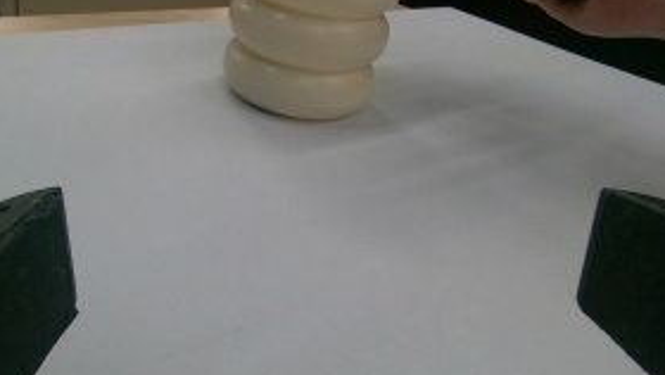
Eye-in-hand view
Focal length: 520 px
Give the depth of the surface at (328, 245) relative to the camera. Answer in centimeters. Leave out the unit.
22.9
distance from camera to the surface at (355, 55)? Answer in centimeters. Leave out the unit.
31.5
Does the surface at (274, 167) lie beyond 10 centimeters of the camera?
yes
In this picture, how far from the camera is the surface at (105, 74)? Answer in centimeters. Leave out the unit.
32.8
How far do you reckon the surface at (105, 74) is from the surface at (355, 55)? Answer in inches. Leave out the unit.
6.4
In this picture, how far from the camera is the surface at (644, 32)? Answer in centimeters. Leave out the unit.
32.2
